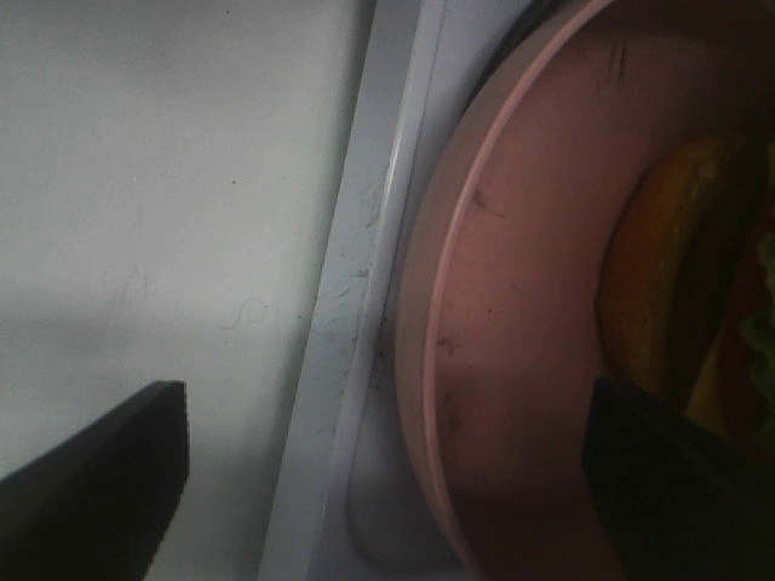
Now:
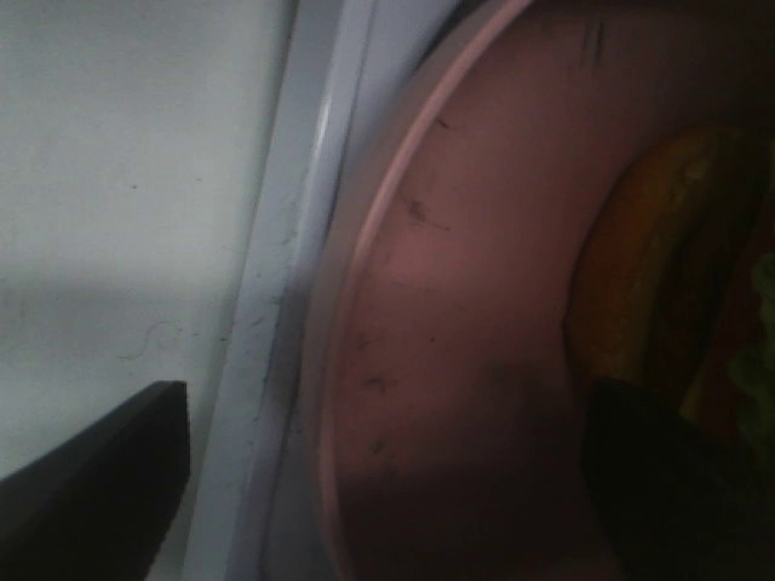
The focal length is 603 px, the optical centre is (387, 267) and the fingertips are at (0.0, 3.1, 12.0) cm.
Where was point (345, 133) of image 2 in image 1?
[418, 134]
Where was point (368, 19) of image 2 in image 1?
[437, 41]
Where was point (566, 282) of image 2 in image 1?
[601, 266]
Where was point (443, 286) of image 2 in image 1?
[501, 264]
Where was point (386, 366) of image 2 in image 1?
[454, 330]
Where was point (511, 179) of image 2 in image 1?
[557, 174]
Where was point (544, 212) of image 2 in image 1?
[584, 203]
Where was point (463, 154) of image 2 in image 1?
[517, 155]
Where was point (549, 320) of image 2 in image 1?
[584, 299]
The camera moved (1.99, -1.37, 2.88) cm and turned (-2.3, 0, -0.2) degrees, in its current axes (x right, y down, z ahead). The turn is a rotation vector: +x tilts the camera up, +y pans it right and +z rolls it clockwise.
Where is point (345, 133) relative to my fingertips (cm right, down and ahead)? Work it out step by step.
In image 1: (418, 134)
Lens distortion: small
Without the rotation = (418, 134) rotated by (2.3, 0, 0.2) degrees = (419, 108)
Shift in x = 419 - 345 = 74 px
Pixels from centre = 419 - 387 = 32 px
Depth = (focal length * move right - pixels from centre * move ahead) / shift = (603 * 1.99 - 32 * 2.88) / 74 = (1199.97 - 92.16) / 74 = 1107.81 / 74 = 15.0 cm
Right of the camera = (x - centre x) * depth / focal length = (345 - 387) * 15.0 / 603 = -1.0 cm
Down from the camera = (y - centre y) * depth / focal length = (133 - 267) * 15.0 / 603 = -3.3 cm
Offset = (right, down, depth) - fingertips = (-1.0, -3.3, 15.0) - (0.0, 3.1, 12.0) = (-1.0, -6.4, 3.0) cm
Between the fingers? no
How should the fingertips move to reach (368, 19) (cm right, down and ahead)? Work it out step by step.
In image 1: (437, 41)
Lens distortion: small
Without the rotation = (437, 41) rotated by (2.3, 0, 0.2) degrees = (439, 13)
Shift in x = 439 - 368 = 71 px
Pixels from centre = 439 - 387 = 52 px
Depth = (focal length * move right - pixels from centre * move ahead) / shift = (603 * 1.99 - 52 * 2.88) / 71 = (1199.97 - 149.76) / 71 = 1050.21 / 71 = 14.8 cm
Right of the camera = (x - centre x) * depth / focal length = (368 - 387) * 14.8 / 603 = -0.5 cm
Down from the camera = (y - centre y) * depth / focal length = (19 - 267) * 14.8 / 603 = -6.1 cm
Offset = (right, down, depth) - fingertips = (-0.5, -6.1, 14.8) - (0.0, 3.1, 12.0) = (-0.5, -9.2, 2.8) cm
Between the fingers? no
